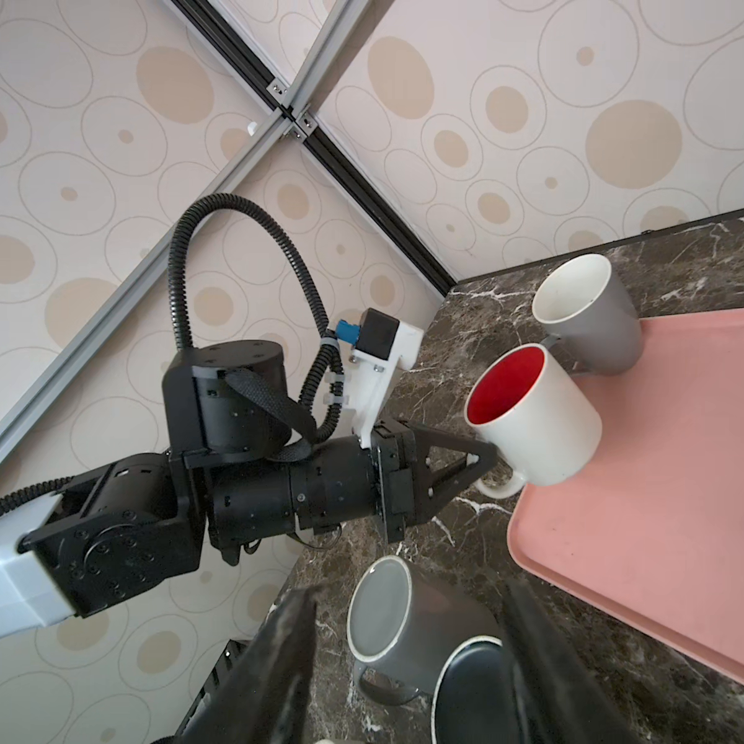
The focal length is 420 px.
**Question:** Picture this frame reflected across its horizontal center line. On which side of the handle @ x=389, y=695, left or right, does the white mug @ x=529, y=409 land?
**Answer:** right

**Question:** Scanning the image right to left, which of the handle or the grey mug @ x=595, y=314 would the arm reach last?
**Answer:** the handle

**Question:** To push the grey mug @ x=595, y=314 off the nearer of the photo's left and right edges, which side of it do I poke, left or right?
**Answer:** left

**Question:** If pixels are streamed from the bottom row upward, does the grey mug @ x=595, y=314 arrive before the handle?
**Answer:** no

